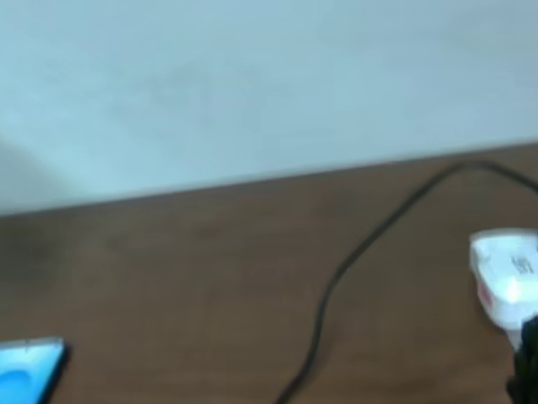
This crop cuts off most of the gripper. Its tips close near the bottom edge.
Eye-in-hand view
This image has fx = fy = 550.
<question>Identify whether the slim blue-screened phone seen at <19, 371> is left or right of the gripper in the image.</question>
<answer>left</answer>
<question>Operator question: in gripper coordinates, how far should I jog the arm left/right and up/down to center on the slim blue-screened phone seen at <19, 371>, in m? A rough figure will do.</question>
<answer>0.16 meters left, 0.24 meters down</answer>
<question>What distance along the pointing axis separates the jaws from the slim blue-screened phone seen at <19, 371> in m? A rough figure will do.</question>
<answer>0.26 meters</answer>
